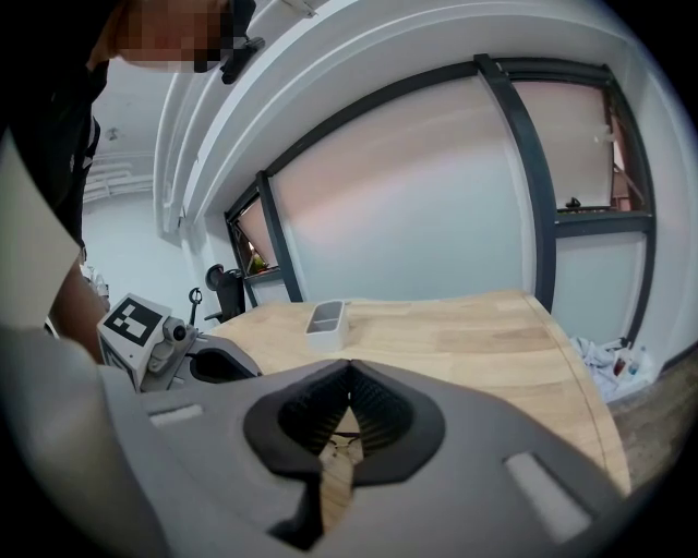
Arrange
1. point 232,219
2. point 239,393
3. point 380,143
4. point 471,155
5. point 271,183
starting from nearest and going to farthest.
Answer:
point 239,393 → point 471,155 → point 380,143 → point 271,183 → point 232,219

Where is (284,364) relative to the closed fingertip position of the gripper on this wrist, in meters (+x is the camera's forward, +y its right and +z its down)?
(0.273, -0.165, 0.169)

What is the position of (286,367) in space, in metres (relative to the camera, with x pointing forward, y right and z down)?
(0.366, -0.161, 0.223)

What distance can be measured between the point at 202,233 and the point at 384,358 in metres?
2.47

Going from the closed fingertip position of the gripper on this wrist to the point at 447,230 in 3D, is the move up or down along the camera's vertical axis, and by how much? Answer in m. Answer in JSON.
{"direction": "up", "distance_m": 0.303}

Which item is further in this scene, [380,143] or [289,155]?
[289,155]

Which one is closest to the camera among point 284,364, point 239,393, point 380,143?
point 239,393

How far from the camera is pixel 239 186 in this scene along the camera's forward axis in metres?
1.27

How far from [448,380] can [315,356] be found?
0.993ft

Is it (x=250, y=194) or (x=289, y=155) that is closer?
(x=289, y=155)

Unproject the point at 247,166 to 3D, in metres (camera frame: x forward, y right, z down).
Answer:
(1.009, -0.811, -0.885)

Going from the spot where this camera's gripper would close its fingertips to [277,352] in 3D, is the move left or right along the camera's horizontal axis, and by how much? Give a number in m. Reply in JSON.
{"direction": "left", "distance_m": 0.211}

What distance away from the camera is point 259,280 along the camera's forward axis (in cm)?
173.2

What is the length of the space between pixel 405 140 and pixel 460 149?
29.1 centimetres

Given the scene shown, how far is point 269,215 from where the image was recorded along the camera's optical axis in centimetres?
123.3

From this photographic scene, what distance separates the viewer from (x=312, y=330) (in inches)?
16.65

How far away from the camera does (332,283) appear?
49.46 inches

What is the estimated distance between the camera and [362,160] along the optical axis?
0.84m

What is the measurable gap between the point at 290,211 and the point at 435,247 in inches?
43.44

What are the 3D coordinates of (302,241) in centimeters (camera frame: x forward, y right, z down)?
(127.7, -38.7, -30.4)

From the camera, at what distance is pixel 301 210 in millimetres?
1182

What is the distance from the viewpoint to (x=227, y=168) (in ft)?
3.19

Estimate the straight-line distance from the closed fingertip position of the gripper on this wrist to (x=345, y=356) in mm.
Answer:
289

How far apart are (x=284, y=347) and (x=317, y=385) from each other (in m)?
0.46

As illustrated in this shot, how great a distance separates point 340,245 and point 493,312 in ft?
3.07

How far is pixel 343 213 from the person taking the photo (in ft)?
3.34
